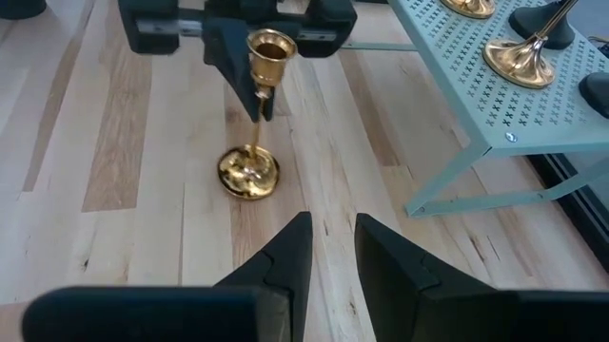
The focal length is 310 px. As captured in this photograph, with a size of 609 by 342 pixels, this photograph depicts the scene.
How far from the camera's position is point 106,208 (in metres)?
0.28

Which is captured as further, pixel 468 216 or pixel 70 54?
pixel 70 54

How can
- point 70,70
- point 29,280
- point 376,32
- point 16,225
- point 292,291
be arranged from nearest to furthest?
point 292,291
point 29,280
point 16,225
point 70,70
point 376,32

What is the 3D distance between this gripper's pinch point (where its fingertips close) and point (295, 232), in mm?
27

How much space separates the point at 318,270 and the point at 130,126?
25.5cm

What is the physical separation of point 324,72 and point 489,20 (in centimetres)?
20.9

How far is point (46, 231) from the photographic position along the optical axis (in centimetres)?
26.5

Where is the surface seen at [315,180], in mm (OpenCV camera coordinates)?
(12, 9, 342)

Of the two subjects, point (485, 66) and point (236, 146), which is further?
point (236, 146)

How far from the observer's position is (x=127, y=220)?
28.2cm

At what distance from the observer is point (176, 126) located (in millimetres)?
350

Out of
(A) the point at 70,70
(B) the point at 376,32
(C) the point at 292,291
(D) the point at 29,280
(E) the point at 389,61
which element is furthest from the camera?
(B) the point at 376,32

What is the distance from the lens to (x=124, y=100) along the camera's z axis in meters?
0.36

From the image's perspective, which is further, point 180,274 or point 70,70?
point 70,70

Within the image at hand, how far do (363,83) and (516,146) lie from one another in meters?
0.26

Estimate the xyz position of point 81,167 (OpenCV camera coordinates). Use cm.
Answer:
(-22.1, -0.5, 30.3)

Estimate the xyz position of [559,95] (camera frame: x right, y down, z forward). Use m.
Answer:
(0.226, -0.069, 0.272)

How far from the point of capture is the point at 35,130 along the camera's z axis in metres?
0.32

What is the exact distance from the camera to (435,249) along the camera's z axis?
32.1 centimetres

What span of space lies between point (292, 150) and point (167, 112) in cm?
15.2

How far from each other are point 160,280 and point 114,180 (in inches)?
4.51

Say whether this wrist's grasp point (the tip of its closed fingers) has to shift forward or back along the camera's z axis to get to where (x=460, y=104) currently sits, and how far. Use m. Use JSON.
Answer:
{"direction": "forward", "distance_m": 0.137}

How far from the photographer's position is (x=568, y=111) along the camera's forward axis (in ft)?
0.86

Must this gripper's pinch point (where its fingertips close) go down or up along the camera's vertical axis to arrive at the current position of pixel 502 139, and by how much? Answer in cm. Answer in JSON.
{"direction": "up", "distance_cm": 4.3}

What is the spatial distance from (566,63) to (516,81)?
0.300ft

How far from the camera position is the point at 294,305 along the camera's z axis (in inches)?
2.44

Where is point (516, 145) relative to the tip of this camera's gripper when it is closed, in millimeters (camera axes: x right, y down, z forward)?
(145, -38, 116)
